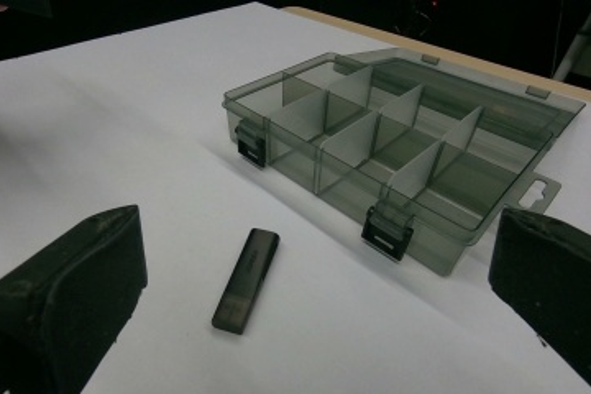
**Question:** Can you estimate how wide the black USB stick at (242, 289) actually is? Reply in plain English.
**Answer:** The breadth of the black USB stick at (242, 289) is about 1.7 cm.

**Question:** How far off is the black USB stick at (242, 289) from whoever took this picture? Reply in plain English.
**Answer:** Measured from the camera, the black USB stick at (242, 289) is 18.2 cm away.

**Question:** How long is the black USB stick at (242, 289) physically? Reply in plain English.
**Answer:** The physical length of the black USB stick at (242, 289) comes to roughly 6.0 cm.

